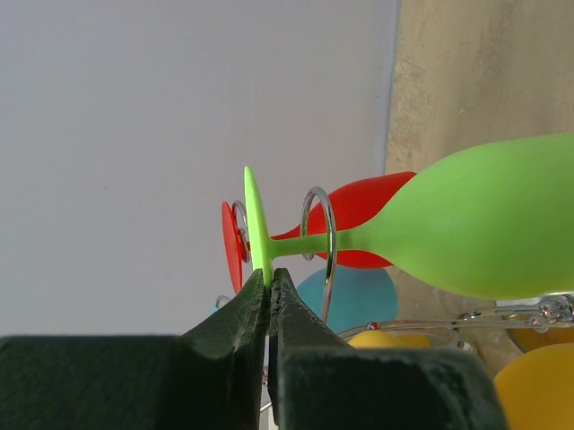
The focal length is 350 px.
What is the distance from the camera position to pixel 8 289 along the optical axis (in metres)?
0.431

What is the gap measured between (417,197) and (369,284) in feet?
0.665

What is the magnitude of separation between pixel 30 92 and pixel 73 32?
8.9cm

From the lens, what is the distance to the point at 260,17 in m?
0.513

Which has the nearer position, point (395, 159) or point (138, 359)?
point (138, 359)

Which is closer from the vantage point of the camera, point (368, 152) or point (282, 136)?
point (282, 136)

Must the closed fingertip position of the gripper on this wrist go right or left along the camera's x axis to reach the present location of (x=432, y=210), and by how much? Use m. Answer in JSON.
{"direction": "right", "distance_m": 0.067}

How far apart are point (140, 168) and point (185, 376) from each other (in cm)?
48.9

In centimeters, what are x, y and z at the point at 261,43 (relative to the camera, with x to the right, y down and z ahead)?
(-4.5, -26.2, 52.0)

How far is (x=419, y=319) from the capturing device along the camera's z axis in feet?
1.815

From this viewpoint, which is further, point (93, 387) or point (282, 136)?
point (282, 136)

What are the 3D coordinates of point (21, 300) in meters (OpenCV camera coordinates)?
(-0.344, 0.105, 0.439)

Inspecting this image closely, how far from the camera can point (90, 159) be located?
0.447 metres

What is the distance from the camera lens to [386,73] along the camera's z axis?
60.9 cm

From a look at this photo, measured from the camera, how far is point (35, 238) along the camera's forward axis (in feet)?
1.426

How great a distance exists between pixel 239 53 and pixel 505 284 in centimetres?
48.2

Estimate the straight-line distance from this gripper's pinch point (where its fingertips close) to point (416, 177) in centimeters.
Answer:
8.0

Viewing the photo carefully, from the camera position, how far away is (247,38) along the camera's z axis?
1.671 ft

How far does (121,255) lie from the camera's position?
1.588ft

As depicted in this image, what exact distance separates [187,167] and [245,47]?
0.643ft

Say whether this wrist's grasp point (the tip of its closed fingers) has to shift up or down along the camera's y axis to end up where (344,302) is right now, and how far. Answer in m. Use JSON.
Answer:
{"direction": "down", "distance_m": 0.054}

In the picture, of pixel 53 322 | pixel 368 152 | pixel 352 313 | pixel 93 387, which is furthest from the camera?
pixel 368 152

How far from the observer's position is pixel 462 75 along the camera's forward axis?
18.48 inches

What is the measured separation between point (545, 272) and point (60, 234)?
0.506m

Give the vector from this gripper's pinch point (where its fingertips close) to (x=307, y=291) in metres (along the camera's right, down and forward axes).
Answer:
(0.023, 0.047, 0.193)

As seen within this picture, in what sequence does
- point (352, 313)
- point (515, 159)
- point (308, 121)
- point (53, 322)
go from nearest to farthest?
point (515, 159), point (352, 313), point (53, 322), point (308, 121)

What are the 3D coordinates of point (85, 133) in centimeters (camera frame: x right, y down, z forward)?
(-26.3, -10.8, 44.1)
